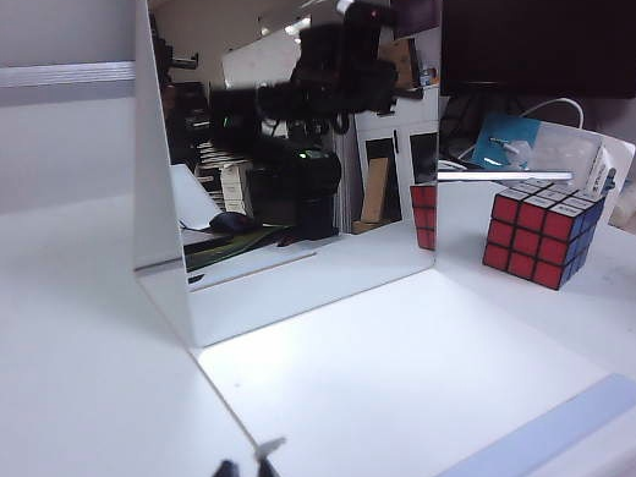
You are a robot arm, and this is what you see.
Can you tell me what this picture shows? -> A Rubik's cube sits on a white table beside an upright mirrored panel that reflects a cluttered room, with a dark screen and some packaging behind it.
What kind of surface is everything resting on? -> A white tabletop
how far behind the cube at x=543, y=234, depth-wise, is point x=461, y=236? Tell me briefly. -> From the viewpoint, point x=461, y=236 is farther than the cube at x=543, y=234 by approximately 0.086 m.
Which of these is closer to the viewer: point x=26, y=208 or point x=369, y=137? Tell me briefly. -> Of point x=369, y=137 and point x=26, y=208, the one nearer the lens is point x=369, y=137.
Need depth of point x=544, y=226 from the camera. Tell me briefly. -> Point x=544, y=226 appears at a camera distance of 0.385 m.
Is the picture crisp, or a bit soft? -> A bit soft and grainy
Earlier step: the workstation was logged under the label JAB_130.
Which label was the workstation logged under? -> JAB_130
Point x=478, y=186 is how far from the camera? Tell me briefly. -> Point x=478, y=186 has a depth from the camera of 0.588 m.
